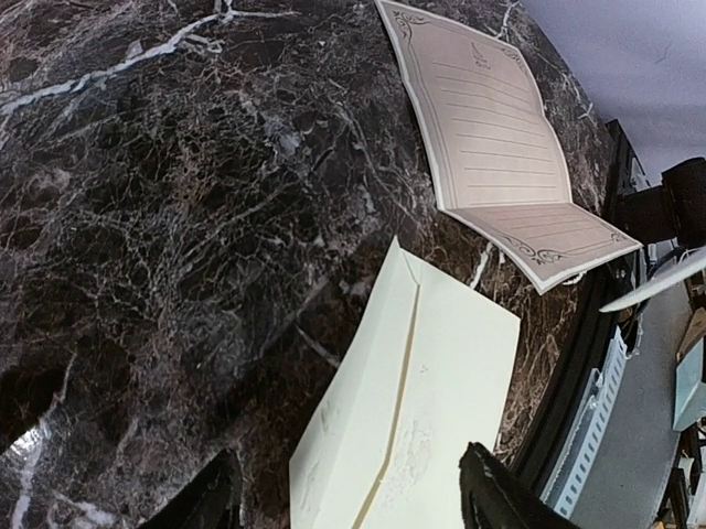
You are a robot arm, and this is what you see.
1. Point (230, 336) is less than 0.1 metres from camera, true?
No.
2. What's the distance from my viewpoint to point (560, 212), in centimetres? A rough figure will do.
27 centimetres.
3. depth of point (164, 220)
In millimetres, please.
146 millimetres.
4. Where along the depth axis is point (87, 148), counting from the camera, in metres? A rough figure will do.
0.13 metres.
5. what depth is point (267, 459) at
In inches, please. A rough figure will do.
6 inches.
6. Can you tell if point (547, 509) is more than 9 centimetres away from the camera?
No.
